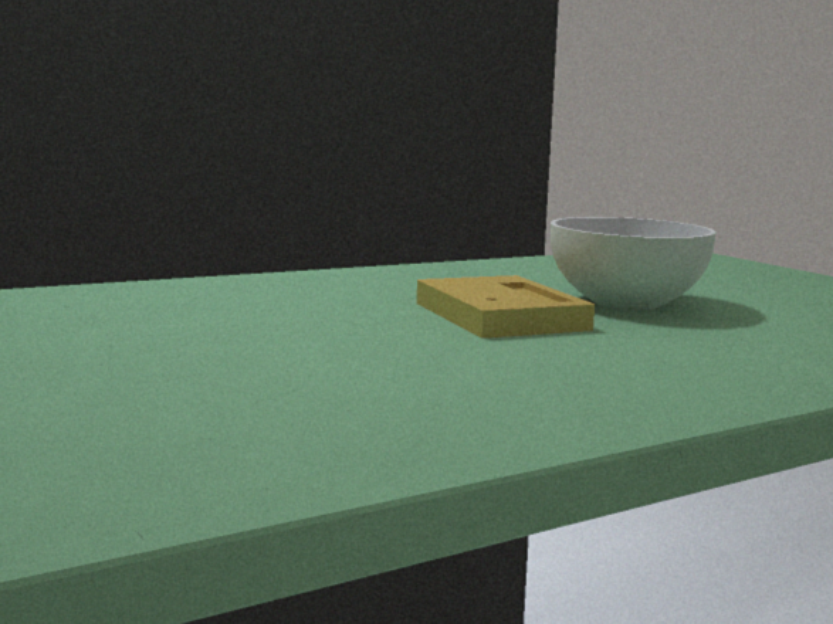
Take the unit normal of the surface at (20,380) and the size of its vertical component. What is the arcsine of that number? Around 90°.
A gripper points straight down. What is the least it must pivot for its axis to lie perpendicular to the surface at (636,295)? Around 43°.
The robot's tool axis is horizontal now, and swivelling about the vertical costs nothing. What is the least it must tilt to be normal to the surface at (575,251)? Around 9°.
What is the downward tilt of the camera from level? Around 12°.
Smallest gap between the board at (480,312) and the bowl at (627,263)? Around 2.3 cm.
